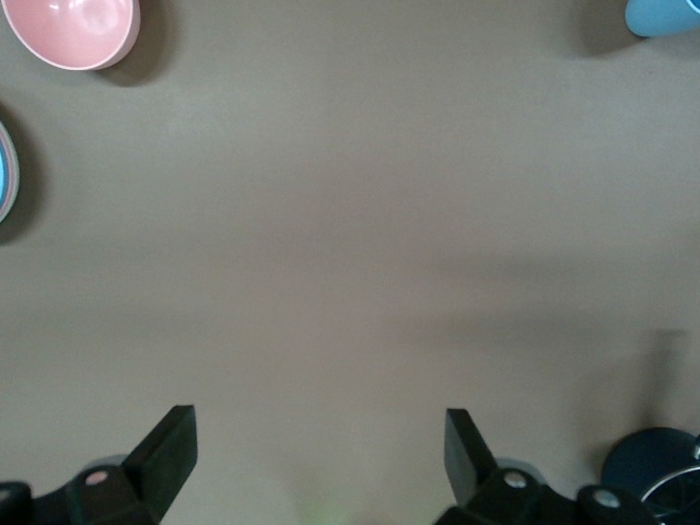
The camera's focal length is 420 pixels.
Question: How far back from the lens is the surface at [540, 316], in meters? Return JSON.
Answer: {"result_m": 0.553}

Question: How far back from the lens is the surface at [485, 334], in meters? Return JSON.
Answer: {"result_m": 0.560}

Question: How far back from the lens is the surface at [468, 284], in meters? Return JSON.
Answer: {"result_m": 0.545}

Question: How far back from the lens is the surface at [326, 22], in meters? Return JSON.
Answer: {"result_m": 0.480}

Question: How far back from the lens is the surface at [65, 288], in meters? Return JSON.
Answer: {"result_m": 0.562}

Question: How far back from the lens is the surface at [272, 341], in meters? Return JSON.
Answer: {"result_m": 0.570}

